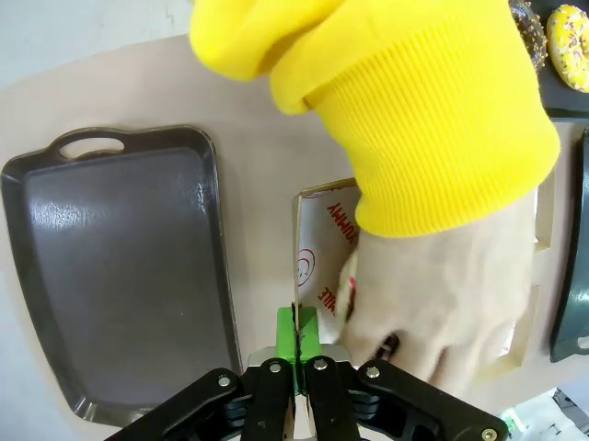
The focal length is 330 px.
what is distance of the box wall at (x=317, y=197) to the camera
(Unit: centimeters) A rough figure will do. 13
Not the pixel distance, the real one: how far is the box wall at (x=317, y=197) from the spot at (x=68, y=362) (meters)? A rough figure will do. 0.46
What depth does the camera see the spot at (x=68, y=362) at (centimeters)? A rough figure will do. 37
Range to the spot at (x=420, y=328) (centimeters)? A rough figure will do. 14
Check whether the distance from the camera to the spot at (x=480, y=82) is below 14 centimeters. Yes
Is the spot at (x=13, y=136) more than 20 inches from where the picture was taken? No
